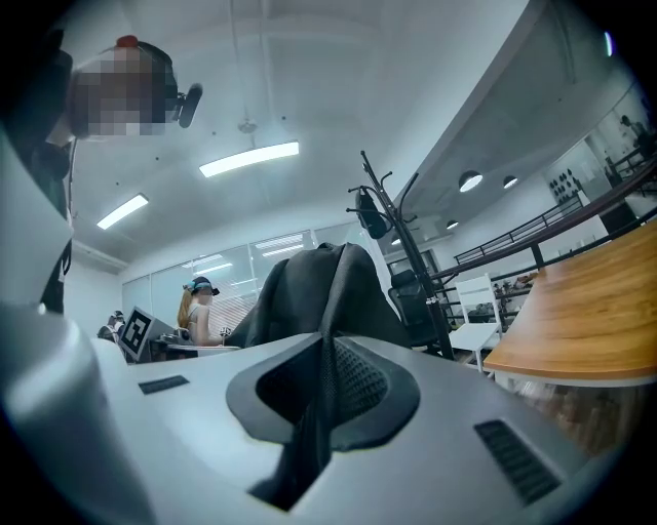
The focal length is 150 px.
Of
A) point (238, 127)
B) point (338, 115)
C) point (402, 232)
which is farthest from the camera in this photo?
point (338, 115)

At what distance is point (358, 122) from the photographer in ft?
6.77

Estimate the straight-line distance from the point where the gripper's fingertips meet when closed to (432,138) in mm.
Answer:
1938

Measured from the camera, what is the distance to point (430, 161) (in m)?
1.38

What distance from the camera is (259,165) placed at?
2.15 metres

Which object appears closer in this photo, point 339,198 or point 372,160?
point 372,160

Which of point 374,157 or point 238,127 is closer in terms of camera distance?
point 238,127

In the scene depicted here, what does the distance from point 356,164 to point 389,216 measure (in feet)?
8.39

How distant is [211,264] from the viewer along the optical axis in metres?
2.35

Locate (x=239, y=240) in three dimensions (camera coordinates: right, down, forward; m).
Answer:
(-1.578, -0.326, 2.504)

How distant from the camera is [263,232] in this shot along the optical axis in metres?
2.59

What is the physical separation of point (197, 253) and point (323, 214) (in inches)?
97.12

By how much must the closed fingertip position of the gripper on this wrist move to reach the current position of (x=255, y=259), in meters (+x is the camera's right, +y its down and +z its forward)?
(-1.241, -0.036, 2.358)

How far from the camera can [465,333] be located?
1.05 metres

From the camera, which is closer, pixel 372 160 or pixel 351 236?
pixel 372 160

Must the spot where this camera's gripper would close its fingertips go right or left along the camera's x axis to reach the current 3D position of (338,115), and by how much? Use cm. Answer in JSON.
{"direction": "right", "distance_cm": 14.8}

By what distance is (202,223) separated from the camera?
2.44 m

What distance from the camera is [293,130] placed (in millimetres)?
1975

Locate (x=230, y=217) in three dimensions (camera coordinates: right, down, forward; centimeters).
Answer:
(-186.2, -77.4, 259.0)

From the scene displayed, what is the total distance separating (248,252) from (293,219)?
96.5 cm

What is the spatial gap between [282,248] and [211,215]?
151.7 cm

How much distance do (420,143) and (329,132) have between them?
1512 mm

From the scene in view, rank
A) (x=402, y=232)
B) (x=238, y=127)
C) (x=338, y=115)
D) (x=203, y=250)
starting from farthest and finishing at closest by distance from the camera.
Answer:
(x=203, y=250) → (x=338, y=115) → (x=238, y=127) → (x=402, y=232)

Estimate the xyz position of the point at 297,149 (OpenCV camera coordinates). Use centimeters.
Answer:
(-38.8, -132.7, 162.7)

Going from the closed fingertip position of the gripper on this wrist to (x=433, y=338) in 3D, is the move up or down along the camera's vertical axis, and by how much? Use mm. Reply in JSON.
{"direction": "down", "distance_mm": 796}

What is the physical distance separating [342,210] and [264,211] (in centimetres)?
147.3

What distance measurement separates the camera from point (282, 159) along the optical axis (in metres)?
2.23
